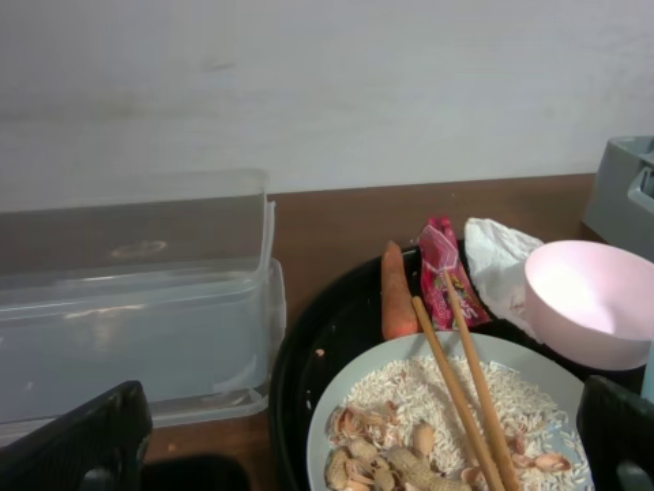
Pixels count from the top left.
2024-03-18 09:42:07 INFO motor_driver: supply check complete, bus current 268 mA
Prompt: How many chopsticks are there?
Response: There are two chopsticks.

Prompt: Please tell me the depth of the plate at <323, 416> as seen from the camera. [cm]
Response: About 28.4 centimeters.

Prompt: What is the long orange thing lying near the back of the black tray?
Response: A carrot

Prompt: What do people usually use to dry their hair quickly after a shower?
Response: A hair dryer

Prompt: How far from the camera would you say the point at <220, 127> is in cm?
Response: About 58.3 centimeters.

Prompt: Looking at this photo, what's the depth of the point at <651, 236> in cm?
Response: About 41.3 centimeters.

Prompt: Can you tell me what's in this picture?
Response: A plate of rice and peanut shells with chopsticks sits on a black tray on a brown table, along with a carrot, a pink wrapper, a crumpled white tissue and a pink bowl, next to clear plastic containers.

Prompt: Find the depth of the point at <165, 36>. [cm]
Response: About 52.9 centimeters.

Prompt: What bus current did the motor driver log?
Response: 268 mA

